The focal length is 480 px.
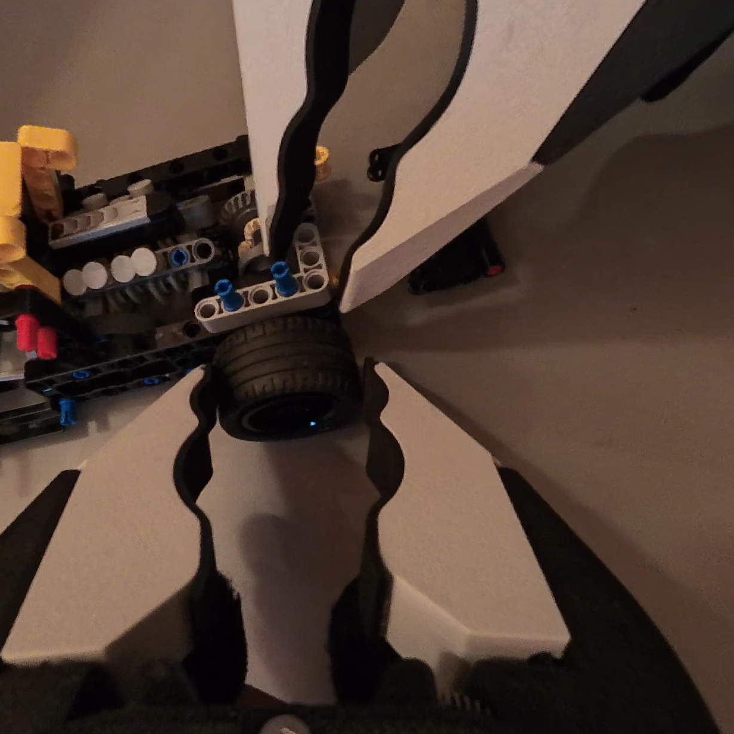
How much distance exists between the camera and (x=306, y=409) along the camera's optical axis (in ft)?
0.45

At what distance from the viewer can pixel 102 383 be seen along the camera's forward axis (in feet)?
0.50

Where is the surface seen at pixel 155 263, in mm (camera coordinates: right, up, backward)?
(-63, 30, -135)

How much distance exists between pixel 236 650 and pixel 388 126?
19.9 centimetres

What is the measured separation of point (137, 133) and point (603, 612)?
0.784 ft

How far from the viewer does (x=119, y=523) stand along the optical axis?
0.239 feet

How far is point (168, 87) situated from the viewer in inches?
8.60

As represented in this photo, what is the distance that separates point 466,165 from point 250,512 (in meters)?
0.12

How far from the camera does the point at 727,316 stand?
0.17 meters

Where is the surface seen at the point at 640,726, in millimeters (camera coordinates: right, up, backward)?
(31, -42, -57)

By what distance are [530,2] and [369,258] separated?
0.05 meters

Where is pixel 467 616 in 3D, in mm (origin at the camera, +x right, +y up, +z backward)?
(13, -35, -66)

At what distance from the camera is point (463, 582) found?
0.07 m

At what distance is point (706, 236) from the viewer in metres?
0.18

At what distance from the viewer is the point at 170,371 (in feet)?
0.51

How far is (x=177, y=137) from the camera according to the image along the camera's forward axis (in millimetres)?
208
